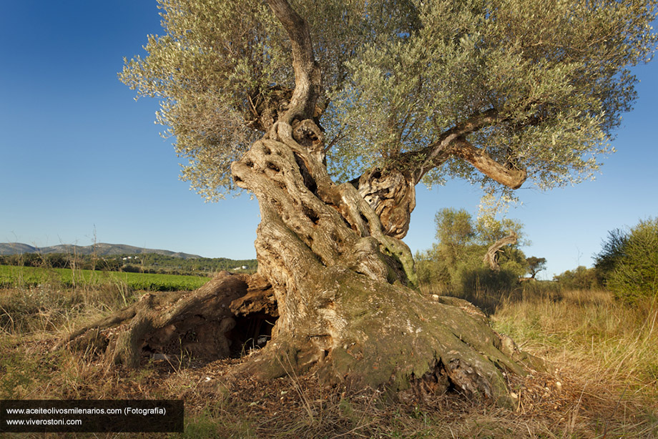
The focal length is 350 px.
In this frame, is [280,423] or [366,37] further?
[366,37]

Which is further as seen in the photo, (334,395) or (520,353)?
(520,353)

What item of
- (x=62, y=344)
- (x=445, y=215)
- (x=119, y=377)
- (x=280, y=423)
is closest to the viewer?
(x=280, y=423)

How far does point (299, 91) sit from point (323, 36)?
2689 mm

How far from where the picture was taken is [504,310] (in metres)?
11.1

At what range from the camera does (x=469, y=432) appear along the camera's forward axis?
3516 mm

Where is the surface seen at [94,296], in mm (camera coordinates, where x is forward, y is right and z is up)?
(10414, -6982, -2292)

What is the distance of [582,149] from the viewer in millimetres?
9289

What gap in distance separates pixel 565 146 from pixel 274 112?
28.1ft

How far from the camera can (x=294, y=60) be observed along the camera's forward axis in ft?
33.5

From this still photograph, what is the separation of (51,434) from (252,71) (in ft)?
33.8

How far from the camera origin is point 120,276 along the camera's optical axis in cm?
1248

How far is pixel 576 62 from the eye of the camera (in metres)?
9.30

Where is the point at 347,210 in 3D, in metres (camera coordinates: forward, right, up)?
(7.82, 0.41, 0.20)

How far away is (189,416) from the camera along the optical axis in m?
4.03

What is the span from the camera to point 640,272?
10.4 meters

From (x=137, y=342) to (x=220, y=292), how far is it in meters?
1.72

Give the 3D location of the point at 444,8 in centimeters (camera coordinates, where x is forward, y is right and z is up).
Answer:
(957, 316, 577)

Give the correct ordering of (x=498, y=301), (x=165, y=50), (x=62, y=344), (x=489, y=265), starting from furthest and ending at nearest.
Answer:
(x=489, y=265)
(x=498, y=301)
(x=165, y=50)
(x=62, y=344)

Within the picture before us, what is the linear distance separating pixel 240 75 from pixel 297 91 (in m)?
1.76

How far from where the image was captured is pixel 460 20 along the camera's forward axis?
31.3ft

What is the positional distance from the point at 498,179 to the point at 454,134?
1957mm

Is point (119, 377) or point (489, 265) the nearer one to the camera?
point (119, 377)
